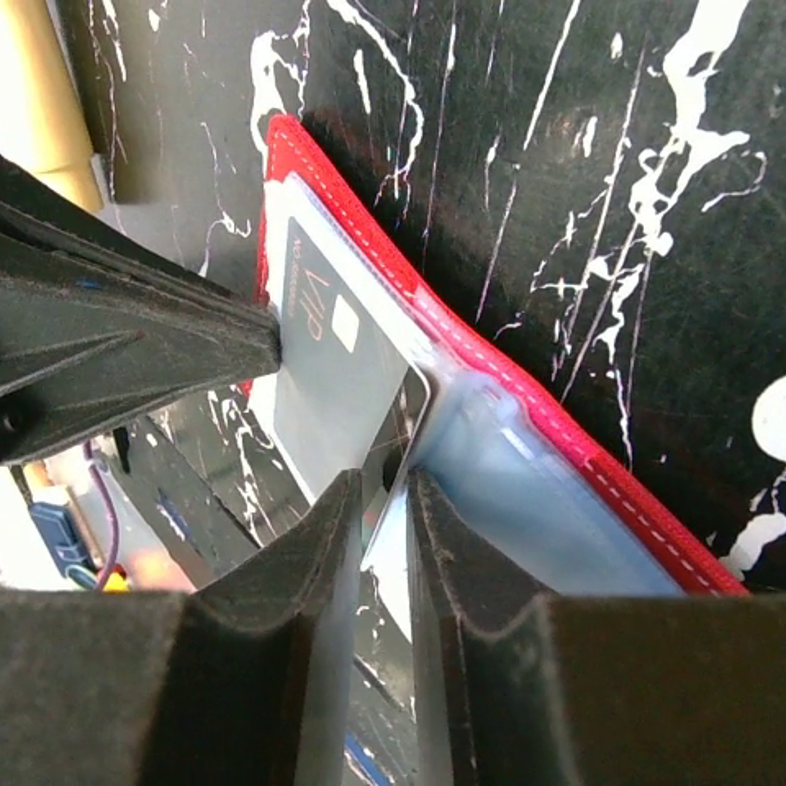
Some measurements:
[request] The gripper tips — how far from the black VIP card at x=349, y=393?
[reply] 0.022 m.
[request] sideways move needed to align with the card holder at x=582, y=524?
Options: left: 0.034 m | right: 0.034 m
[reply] right: 0.034 m
